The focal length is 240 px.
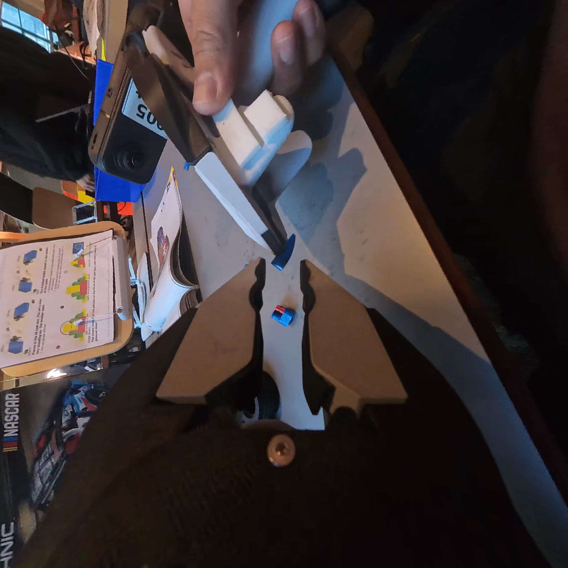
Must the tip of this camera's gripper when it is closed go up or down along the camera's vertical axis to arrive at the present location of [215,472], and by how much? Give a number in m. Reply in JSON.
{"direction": "down", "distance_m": 0.052}

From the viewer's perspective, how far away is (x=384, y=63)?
19.9cm

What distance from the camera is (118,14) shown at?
506 millimetres

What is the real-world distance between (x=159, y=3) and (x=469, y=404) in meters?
0.291

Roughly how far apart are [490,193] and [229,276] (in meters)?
0.246

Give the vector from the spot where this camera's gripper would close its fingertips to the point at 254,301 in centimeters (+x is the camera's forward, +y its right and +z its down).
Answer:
(-5.0, -1.2, 2.3)

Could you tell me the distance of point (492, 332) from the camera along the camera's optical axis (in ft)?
0.349

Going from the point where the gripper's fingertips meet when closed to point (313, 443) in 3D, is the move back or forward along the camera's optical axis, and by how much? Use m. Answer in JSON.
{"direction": "back", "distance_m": 0.101}

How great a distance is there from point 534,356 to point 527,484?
0.187 feet

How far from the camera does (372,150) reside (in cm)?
14.3

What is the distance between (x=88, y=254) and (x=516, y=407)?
0.735 m

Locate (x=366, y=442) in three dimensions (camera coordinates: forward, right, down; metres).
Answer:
(0.051, 0.018, 0.034)

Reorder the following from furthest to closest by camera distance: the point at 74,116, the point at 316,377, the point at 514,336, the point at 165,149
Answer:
1. the point at 74,116
2. the point at 165,149
3. the point at 514,336
4. the point at 316,377

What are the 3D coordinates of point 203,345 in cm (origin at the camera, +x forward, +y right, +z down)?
(7.9, -2.6, 2.0)

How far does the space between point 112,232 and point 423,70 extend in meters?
0.665

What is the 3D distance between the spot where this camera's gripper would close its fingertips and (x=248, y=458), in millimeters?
116

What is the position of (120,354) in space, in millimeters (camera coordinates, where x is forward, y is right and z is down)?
(1450, -994, 431)

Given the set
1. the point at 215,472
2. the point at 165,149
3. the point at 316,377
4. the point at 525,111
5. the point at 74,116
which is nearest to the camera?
the point at 215,472

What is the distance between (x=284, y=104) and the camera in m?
0.121

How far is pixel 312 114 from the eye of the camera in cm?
18.0

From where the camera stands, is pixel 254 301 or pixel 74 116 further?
pixel 74 116

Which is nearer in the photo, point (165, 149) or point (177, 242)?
point (177, 242)

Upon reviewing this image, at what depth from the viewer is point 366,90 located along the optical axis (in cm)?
19.6

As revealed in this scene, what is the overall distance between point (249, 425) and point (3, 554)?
1.735 feet

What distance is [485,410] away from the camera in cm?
10.5

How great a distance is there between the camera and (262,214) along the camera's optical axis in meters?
0.134

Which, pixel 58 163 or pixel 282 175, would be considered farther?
pixel 58 163
